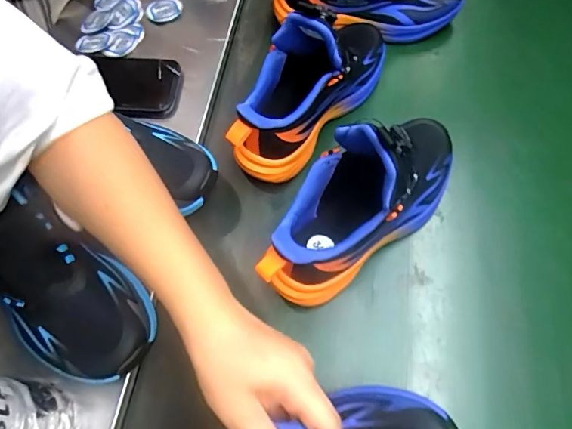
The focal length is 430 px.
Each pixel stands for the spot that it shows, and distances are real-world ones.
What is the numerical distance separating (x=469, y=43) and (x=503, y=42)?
0.175ft

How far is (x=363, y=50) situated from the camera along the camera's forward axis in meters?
0.493

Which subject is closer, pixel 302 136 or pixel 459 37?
pixel 302 136

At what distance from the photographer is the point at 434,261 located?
0.442 metres

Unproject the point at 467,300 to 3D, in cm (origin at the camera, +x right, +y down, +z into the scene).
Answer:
(17.7, 8.3, 42.2)

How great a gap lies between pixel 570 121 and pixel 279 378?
50.3 centimetres

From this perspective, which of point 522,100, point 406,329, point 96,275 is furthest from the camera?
point 522,100

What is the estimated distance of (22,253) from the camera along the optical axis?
1.146 feet

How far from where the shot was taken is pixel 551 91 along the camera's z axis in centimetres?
54.3

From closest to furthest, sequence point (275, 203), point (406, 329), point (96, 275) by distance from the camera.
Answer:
point (96, 275) → point (406, 329) → point (275, 203)

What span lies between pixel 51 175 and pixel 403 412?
282mm

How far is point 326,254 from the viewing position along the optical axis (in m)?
0.356

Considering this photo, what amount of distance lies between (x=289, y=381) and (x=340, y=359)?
0.558 ft

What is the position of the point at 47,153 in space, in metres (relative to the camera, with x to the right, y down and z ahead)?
(-0.156, -0.041, 0.286)

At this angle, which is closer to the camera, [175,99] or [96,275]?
[96,275]

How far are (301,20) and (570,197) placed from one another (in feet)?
1.151

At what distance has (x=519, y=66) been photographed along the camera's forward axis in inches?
22.13

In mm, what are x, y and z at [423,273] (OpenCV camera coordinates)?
(139, 58, 436)

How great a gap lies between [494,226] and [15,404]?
1.464ft

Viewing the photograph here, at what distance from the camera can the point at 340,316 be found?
425mm

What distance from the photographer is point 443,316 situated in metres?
0.419

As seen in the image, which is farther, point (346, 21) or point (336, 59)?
point (346, 21)

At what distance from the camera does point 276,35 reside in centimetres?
40.9
